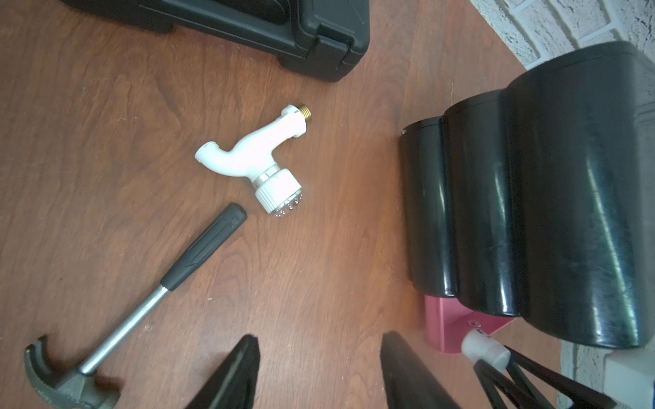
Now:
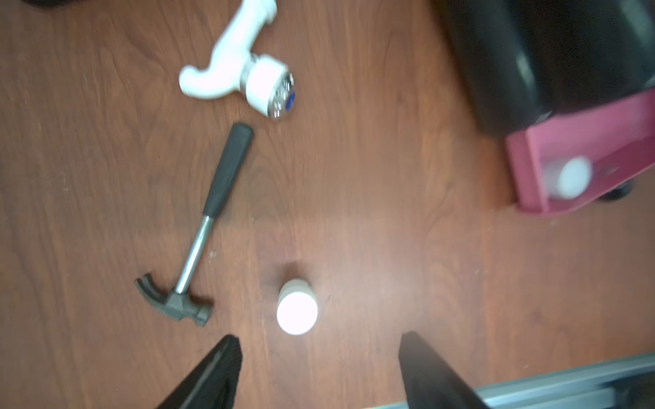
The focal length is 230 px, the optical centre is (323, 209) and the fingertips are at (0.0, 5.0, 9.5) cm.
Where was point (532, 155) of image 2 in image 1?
[440, 311]
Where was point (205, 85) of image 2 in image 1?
[222, 163]
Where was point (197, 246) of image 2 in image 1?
[135, 319]
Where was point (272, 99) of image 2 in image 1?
[282, 206]
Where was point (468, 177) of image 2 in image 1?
[394, 307]
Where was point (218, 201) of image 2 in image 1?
[184, 274]
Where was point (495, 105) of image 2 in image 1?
[425, 272]
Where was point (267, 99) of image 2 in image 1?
[277, 204]
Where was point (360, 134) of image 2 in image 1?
[331, 248]
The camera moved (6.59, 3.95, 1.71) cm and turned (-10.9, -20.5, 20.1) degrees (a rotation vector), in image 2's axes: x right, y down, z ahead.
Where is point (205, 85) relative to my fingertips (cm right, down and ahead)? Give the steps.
Match in image 1: (222, 163)
Lens distortion: small
With the camera's turn undone = (222, 163) rotated by (10.9, 20.5, -20.1) degrees = (290, 145)
Parallax in x = 290 − 205 = 85 px
Pixels from centre = 290 − 323 = -33 px
Depth = (focal length × move right − pixels from centre × move ahead) / parallax = (230 × 6.59 − (-33) × 1.71) / 85 = (1515.7 − (-56.43)) / 85 = 1572.13 / 85 = 18.5 cm
Right of the camera ≈ -9.4 cm
Down from the camera ≈ -9.4 cm
Offset = (right, down, depth) − fingertips = (-9.4, -9.4, 18.5) − (0.0, 5.0, 9.5) = (-9.4, -14.4, 9.0) cm
Is that point where the fingertips would close? no
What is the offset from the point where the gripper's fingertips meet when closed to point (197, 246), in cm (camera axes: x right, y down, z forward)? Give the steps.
Match in image 1: (135, 319)
Lens distortion: small
With the camera's turn undone = (135, 319) rotated by (10.9, 20.5, -20.1) degrees = (281, 289)
Parallax in x = 281 − 197 = 84 px
Pixels from centre = 281 − 323 = -42 px
Depth = (focal length × move right − pixels from centre × move ahead) / parallax = (230 × 6.59 − (-42) × 1.71) / 84 = (1515.7 − (-71.82)) / 84 = 1587.52 / 84 = 18.9 cm
Right of the camera ≈ -10.3 cm
Down from the camera ≈ 2.8 cm
Offset = (right, down, depth) − fingertips = (-10.3, 2.8, 18.9) − (0.0, 5.0, 9.5) = (-10.3, -2.2, 9.4) cm
Is that point where the fingertips would close? no
